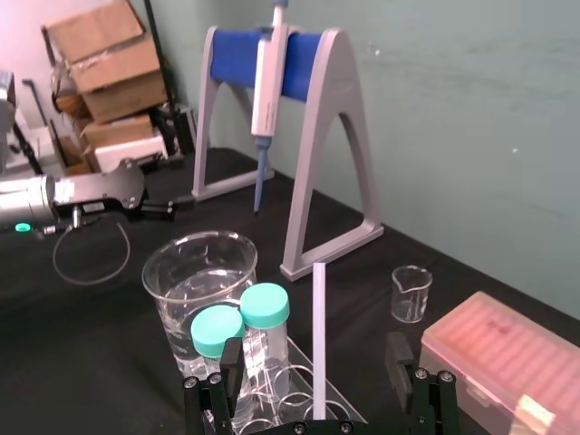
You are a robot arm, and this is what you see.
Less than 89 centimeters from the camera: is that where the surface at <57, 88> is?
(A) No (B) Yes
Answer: (A) No
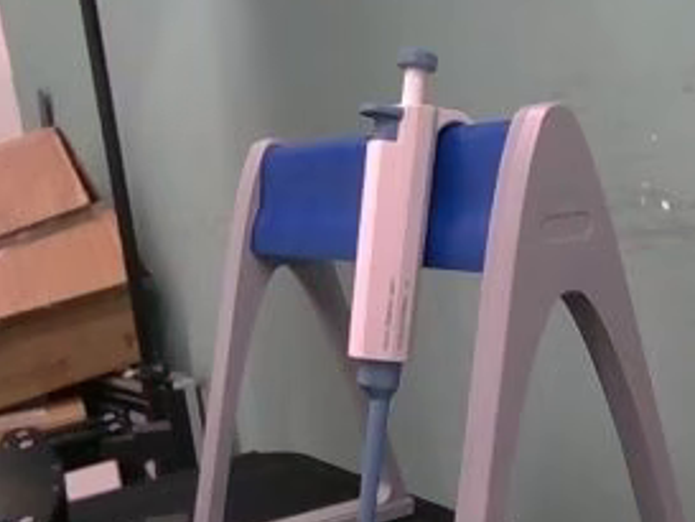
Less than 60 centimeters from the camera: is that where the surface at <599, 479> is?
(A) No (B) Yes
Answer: (A) No
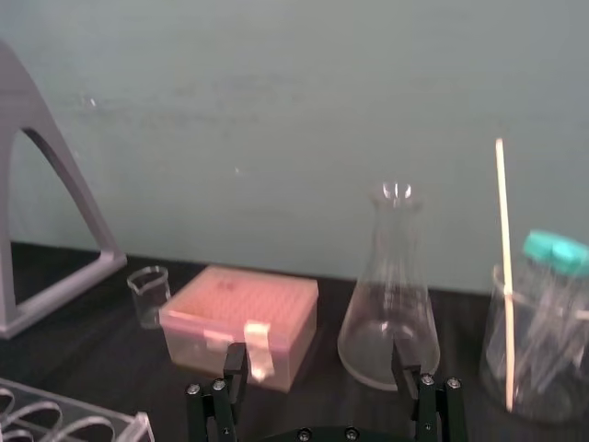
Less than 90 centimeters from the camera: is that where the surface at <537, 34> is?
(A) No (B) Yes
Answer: (B) Yes
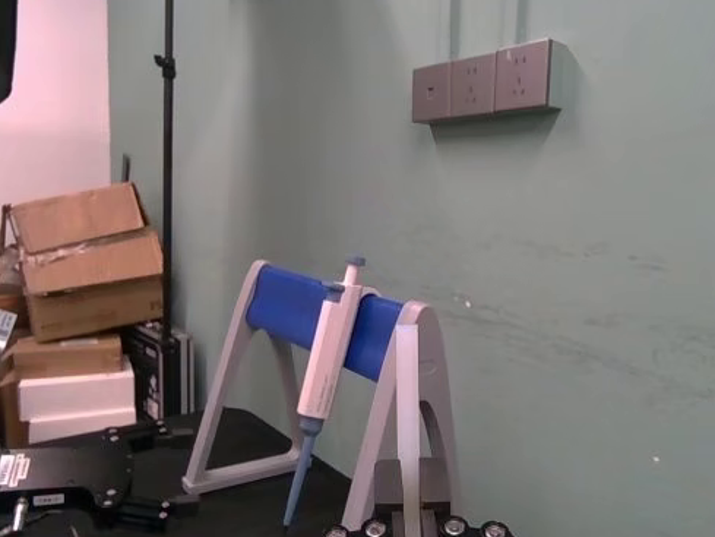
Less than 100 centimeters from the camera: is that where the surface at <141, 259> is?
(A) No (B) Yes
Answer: (A) No
